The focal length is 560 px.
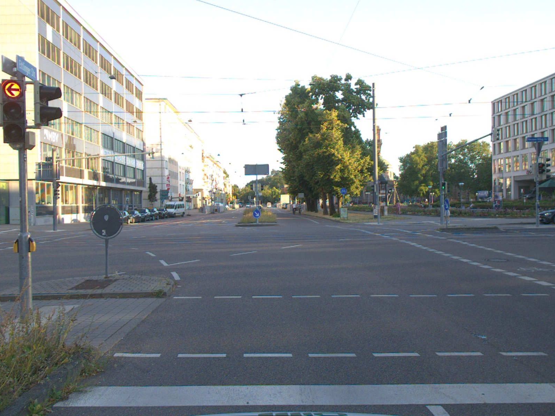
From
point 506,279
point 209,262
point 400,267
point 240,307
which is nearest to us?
point 240,307

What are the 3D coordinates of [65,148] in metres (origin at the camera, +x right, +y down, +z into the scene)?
(-22.68, -6.07, 59.80)

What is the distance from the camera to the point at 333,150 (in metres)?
57.6

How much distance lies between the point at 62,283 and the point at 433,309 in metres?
7.02

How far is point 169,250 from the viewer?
19.0m

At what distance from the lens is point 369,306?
8807mm

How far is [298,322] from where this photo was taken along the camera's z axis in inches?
305

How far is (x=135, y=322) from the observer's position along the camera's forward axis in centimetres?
752

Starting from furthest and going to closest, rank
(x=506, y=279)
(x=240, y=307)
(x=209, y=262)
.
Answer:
(x=209, y=262) > (x=506, y=279) > (x=240, y=307)

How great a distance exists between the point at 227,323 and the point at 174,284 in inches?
129

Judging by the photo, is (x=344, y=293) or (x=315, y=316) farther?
(x=344, y=293)

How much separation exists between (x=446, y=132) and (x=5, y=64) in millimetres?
39837

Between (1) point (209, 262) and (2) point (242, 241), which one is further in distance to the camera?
(2) point (242, 241)

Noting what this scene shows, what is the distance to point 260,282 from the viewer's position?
11.7 m

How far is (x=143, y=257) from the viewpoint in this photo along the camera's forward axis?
56.1 feet

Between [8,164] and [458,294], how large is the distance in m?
51.0

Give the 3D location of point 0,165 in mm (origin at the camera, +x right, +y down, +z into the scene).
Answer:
(-25920, -3768, 52156)

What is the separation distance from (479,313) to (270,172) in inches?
1504

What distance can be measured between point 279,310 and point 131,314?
7.20 feet

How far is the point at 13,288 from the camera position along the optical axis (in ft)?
37.8

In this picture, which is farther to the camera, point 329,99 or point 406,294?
point 329,99

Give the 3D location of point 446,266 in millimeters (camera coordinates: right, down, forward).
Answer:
(4321, 1414, 14322)

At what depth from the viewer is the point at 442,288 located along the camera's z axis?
10792 millimetres
